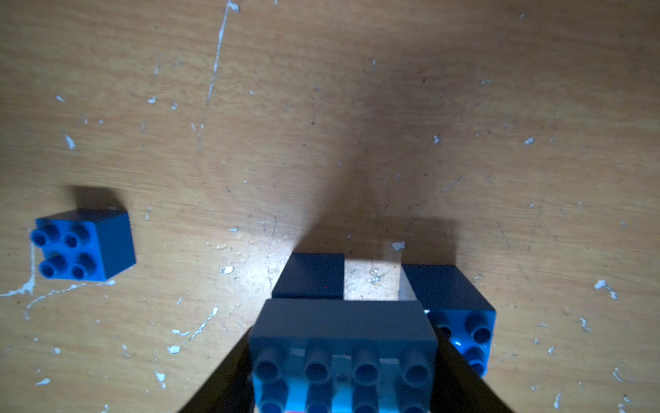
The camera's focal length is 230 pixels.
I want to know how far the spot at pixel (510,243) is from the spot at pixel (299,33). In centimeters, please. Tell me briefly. Just about 15.1 cm.
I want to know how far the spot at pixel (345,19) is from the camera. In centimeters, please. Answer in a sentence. I'd estimate 10.8 cm.
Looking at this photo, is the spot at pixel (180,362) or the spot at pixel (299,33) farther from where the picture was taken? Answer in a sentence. I'd go with the spot at pixel (180,362).
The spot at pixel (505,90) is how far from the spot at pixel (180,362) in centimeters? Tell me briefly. Looks like 24.3 cm.
